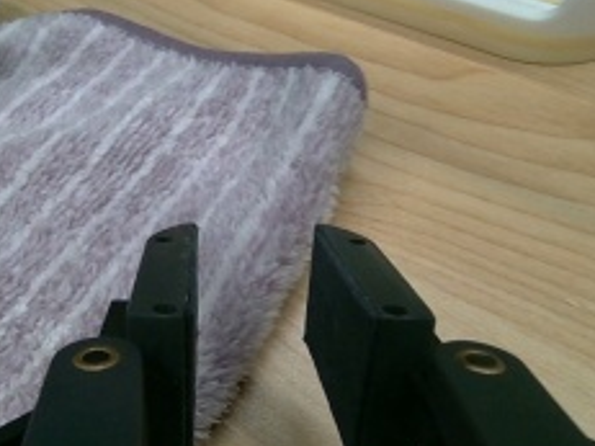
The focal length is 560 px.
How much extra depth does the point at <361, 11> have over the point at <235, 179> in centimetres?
6.3
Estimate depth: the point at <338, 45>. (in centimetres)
20.4
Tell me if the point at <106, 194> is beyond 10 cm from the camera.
yes
